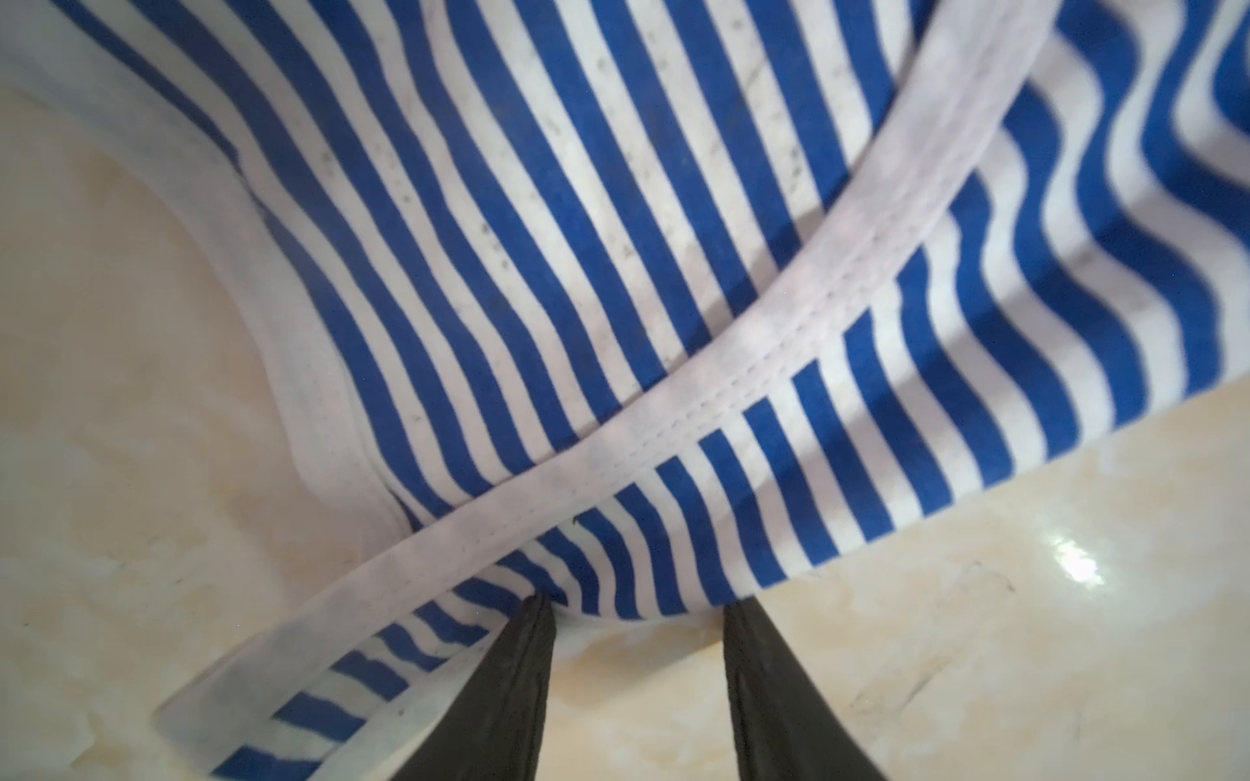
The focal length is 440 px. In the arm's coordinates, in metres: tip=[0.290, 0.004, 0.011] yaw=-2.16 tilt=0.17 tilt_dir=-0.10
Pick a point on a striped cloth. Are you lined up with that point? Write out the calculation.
Striped cloth: at (492, 202)
Where the gripper would land: (628, 625)
Offset right in the picture ≈ -0.021 m
Offset up in the picture ≈ 0.081 m
Picture right, in the arm's axes = (cos(yaw), sin(yaw)) = (cos(-2.16), sin(-2.16)) = (-0.556, -0.831)
Picture up, in the arm's axes = (-sin(yaw), cos(yaw)) = (0.831, -0.556)
Move = offset right × picture right + offset up × picture up = -0.021 × (-0.556, -0.831) + 0.081 × (0.831, -0.556) = (0.079, -0.028) m
New position = tip + move = (0.290, 0.004) + (0.079, -0.028) = (0.369, -0.024) m
Length of the move = √(0.079² + (-0.028)²) = 0.084 m
Lined up (within 0.02 m)? 0.084 ≥ 0.02, so no
